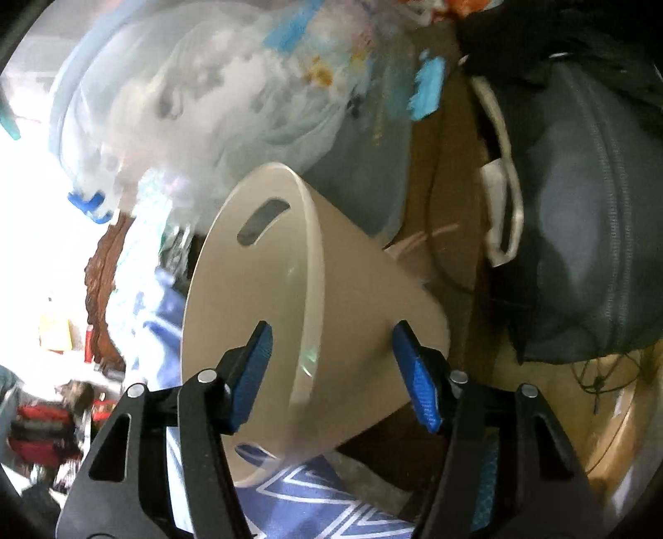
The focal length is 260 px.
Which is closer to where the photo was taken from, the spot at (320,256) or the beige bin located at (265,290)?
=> The spot at (320,256)
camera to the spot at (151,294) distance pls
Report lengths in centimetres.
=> About 39.7 cm
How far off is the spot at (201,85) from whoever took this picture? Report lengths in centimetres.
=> About 12.6 cm
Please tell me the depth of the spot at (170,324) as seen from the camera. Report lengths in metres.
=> About 0.306 m
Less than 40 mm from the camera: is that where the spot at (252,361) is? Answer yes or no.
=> No
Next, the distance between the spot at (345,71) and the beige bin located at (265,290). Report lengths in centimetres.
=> About 24.9 cm
